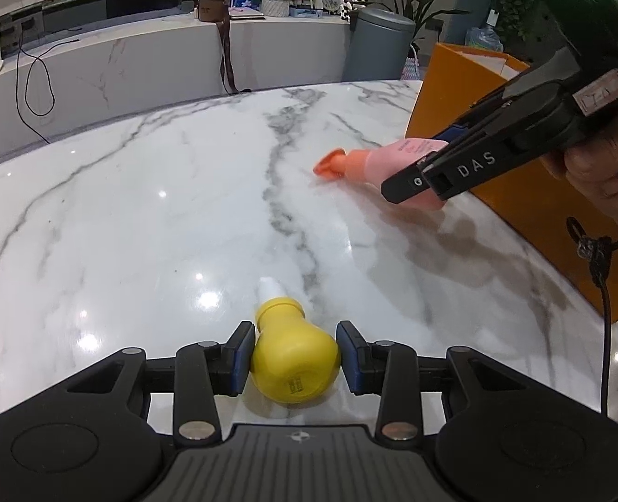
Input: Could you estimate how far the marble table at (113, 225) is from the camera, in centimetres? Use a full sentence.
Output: Relative to the camera, the marble table at (113, 225) sits at a depth of 21.8cm.
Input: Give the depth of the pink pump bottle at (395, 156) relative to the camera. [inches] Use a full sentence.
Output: The pink pump bottle at (395, 156) appears at a camera distance of 8.7in.
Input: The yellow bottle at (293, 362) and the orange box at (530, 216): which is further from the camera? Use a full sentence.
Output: Measured from the camera, the farther of the yellow bottle at (293, 362) and the orange box at (530, 216) is the orange box.
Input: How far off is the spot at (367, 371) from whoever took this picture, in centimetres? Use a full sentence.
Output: The spot at (367, 371) appears at a camera distance of 10.3cm.
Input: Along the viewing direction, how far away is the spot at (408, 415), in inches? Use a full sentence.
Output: Relative to the camera, the spot at (408, 415) sits at a depth of 2.6in.
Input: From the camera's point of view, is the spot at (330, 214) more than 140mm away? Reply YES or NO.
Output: YES
